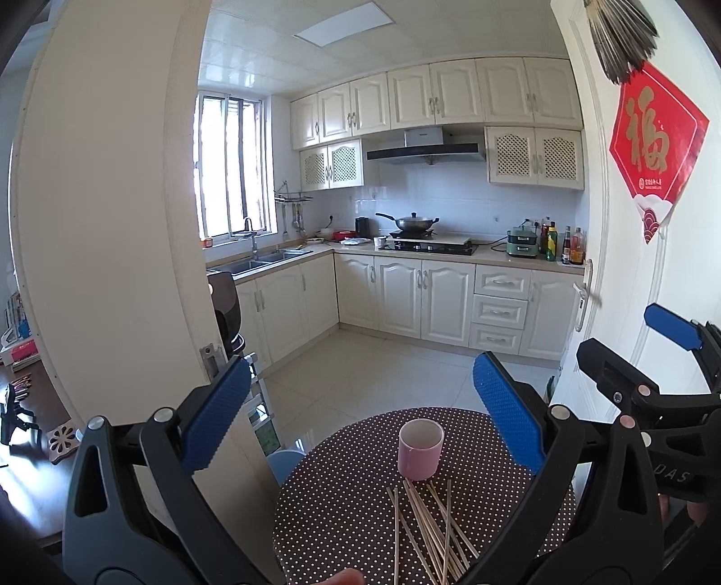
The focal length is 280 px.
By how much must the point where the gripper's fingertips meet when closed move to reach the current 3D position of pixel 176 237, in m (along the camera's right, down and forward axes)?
(-0.256, -0.088, 0.188)

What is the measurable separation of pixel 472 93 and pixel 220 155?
2.105 m

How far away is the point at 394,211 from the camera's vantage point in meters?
2.575

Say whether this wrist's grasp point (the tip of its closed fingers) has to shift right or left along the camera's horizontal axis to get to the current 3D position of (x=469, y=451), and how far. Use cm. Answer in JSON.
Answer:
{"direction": "right", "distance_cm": 22.7}

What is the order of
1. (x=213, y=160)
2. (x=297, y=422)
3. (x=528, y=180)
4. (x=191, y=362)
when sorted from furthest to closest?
(x=213, y=160)
(x=528, y=180)
(x=297, y=422)
(x=191, y=362)

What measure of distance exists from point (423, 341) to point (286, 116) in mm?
2541

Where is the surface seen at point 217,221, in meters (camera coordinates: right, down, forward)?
(-1.236, -0.470, 2.112)

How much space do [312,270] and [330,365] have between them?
2.519 ft

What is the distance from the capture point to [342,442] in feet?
1.769

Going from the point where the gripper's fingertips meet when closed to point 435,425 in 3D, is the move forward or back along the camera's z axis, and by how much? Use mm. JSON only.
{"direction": "forward", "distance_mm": 317}

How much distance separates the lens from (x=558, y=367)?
1.592m

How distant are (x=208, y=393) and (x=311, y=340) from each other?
90.47 inches

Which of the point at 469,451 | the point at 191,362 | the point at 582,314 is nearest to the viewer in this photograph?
the point at 191,362

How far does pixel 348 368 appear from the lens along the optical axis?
6.434 feet

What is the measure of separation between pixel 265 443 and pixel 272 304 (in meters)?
1.044

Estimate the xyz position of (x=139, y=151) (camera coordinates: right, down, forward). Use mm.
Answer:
(-280, -156, 236)

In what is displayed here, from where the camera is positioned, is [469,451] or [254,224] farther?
[254,224]

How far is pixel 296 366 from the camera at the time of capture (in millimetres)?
1997

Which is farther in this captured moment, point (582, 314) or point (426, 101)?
point (426, 101)

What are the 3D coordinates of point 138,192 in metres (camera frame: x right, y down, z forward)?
(-0.278, -0.104, 0.248)

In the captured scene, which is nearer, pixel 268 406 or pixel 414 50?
pixel 268 406

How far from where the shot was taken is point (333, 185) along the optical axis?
2.576 meters

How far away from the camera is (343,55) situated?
62.42 inches

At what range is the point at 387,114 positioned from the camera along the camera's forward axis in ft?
6.476

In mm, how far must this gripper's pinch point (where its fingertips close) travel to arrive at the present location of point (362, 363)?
1972

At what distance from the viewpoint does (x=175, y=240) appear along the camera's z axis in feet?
1.039

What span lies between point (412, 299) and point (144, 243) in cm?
200.4
